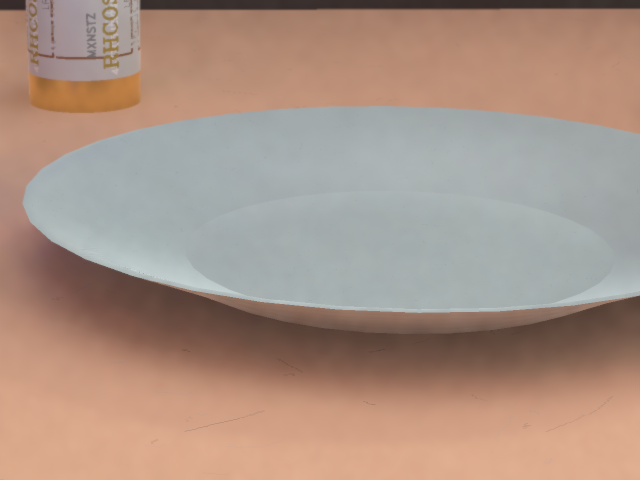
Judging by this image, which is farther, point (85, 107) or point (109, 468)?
point (85, 107)

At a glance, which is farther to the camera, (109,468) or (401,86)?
(401,86)

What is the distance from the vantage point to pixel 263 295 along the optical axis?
0.610 metres

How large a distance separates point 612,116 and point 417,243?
238 millimetres

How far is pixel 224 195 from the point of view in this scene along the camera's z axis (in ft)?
2.336

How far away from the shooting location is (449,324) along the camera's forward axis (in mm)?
569

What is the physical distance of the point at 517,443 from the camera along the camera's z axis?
1.662 ft

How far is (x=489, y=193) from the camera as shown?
2.381 feet

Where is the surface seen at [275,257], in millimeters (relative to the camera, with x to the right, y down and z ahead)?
(-15, 6, 648)

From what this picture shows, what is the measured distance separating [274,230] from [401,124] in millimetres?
109

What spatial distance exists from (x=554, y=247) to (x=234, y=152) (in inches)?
5.62

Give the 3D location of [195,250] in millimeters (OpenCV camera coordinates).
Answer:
(-43, 4, 655)

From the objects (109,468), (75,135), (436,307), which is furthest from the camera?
(75,135)

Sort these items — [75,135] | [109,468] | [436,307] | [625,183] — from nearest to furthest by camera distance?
[109,468] < [436,307] < [625,183] < [75,135]

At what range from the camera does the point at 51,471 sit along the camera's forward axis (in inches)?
19.12

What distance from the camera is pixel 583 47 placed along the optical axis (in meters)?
1.031

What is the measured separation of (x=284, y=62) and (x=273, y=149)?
0.797 feet

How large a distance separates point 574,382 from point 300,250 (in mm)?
139

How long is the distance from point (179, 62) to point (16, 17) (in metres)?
0.160

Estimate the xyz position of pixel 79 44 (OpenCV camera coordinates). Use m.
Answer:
(-0.109, -0.088, 0.859)

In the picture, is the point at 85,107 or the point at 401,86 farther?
the point at 401,86

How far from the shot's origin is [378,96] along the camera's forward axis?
2.982ft

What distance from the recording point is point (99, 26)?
0.859 m
